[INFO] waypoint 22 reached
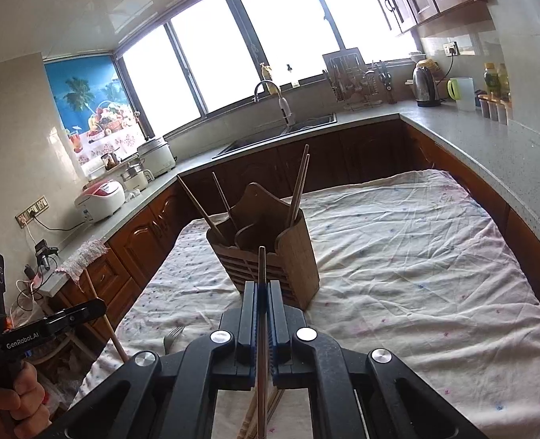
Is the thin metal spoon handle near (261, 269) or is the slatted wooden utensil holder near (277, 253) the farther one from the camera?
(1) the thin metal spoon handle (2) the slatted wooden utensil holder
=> (2)
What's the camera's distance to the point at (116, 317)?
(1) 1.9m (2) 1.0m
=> (2)
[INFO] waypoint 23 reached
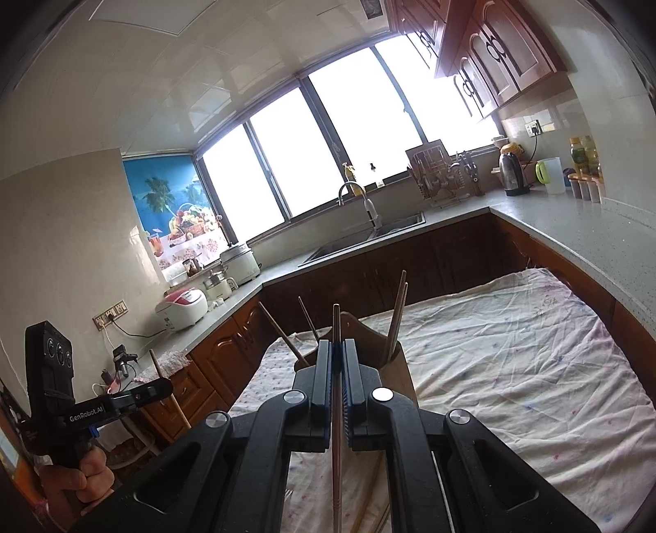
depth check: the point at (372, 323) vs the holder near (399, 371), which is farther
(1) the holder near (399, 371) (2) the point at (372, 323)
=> (2)
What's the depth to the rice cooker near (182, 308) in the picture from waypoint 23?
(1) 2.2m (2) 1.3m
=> (2)
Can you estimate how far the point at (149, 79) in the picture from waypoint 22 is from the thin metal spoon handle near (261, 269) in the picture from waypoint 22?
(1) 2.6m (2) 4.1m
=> (1)
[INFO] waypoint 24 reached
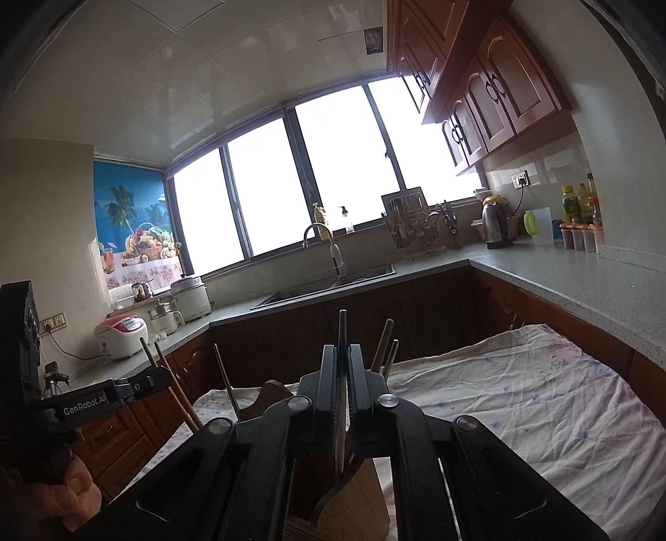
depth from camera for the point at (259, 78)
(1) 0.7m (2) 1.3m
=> (2)
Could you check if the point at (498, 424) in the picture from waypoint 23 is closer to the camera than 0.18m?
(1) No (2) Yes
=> (1)
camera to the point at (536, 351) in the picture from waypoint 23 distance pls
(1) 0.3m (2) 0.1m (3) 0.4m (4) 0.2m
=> (1)
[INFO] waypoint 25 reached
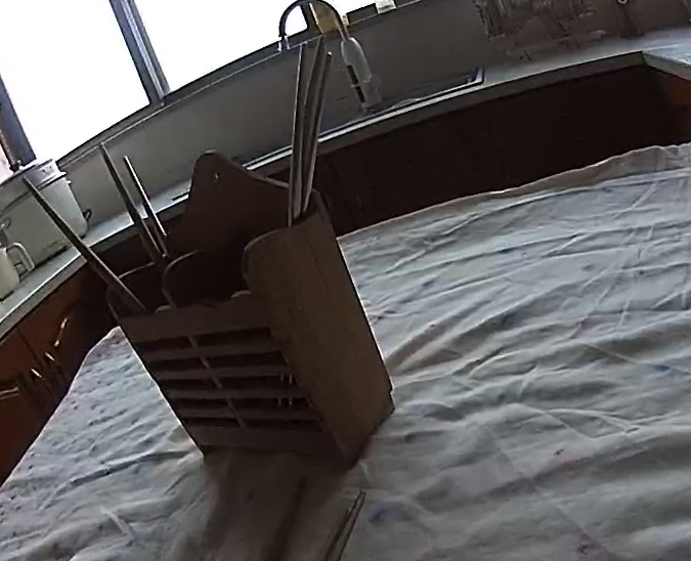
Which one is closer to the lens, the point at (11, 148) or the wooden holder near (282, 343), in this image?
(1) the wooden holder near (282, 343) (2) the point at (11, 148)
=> (1)
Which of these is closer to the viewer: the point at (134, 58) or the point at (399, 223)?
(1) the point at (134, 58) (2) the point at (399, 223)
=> (2)
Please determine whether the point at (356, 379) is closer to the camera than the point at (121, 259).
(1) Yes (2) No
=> (1)
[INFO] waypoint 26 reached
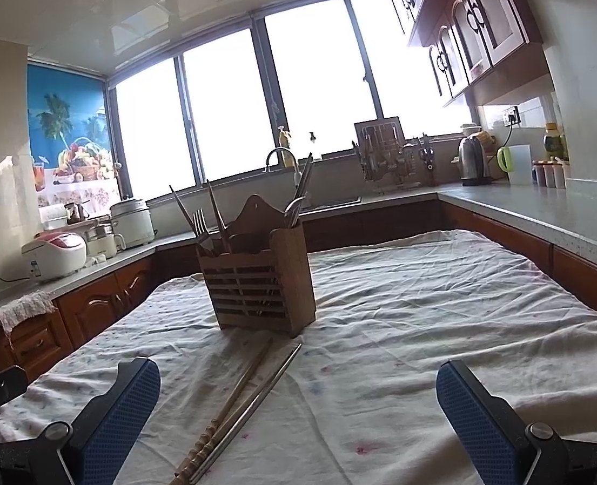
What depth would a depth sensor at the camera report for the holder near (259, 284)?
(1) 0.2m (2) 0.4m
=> (2)
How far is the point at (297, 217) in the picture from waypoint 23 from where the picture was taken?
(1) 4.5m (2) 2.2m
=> (2)
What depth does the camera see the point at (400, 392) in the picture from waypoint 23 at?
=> 0.3m.
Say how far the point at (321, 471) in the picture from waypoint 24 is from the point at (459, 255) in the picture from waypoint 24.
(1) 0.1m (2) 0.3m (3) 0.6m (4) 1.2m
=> (4)
